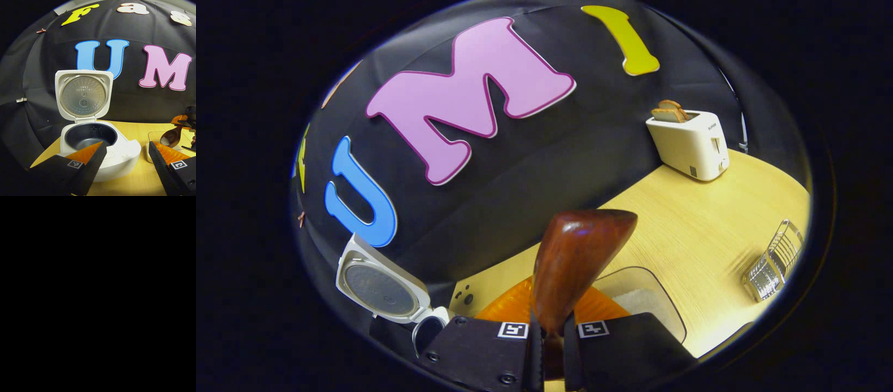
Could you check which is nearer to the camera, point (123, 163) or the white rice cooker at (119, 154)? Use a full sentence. Measured from the camera, the closer of point (123, 163) and the white rice cooker at (119, 154) is point (123, 163).
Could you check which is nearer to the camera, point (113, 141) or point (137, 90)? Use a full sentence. Measured from the camera, the closer of point (113, 141) and point (137, 90) is point (113, 141).
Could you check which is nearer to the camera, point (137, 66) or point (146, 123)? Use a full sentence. Measured from the camera, the closer of point (137, 66) and point (146, 123) is point (137, 66).
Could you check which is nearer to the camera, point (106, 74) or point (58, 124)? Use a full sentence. Measured from the camera, the closer of point (106, 74) and point (58, 124) is point (106, 74).
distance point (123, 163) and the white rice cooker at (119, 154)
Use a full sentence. distance from point (123, 163) to the white rice cooker at (119, 154) is roughly 3 centimeters
